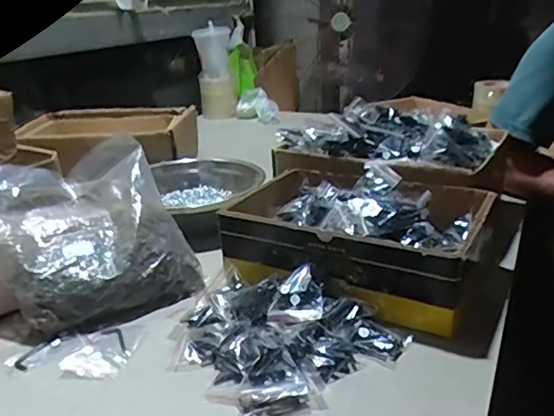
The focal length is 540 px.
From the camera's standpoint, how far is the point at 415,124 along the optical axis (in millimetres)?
843

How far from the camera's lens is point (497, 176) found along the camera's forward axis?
87.2cm

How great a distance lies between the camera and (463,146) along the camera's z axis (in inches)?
30.27

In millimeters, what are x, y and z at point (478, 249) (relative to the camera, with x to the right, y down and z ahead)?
(257, 52, 684)

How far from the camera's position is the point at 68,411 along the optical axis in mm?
500

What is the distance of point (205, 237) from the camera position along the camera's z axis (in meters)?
0.904

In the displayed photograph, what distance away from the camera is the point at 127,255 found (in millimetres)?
655

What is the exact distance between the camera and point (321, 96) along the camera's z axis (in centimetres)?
237.3

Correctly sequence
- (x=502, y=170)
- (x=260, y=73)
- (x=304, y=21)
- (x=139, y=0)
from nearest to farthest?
(x=502, y=170) < (x=139, y=0) < (x=260, y=73) < (x=304, y=21)

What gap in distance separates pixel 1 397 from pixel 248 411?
24.3 centimetres

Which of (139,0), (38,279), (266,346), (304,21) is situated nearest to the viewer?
(266,346)

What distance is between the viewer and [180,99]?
6.429 feet

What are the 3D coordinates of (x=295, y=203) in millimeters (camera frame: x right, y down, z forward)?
(26, -6, 749)

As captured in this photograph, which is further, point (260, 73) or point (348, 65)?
point (348, 65)

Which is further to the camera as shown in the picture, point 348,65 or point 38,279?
point 348,65

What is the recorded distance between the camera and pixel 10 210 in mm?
658

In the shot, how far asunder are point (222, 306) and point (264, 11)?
76.70 inches

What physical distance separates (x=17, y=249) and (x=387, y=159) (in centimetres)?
48.8

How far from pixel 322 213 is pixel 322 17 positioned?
79.64 inches

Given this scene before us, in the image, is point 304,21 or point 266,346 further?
point 304,21

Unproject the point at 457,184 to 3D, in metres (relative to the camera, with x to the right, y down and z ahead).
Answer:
(0.235, -0.030, 0.697)

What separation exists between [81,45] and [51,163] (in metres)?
0.612

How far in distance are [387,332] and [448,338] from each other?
7.0 cm
